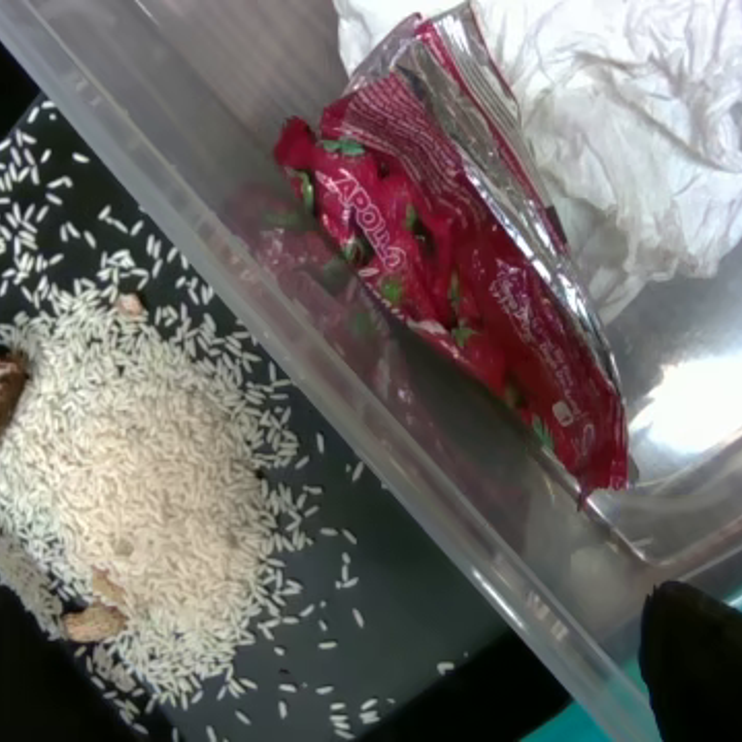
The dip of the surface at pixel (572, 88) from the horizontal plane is 13 deg.
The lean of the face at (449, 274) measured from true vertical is 51 deg.
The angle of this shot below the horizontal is 77 deg.
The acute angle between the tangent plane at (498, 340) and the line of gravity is 67 deg.
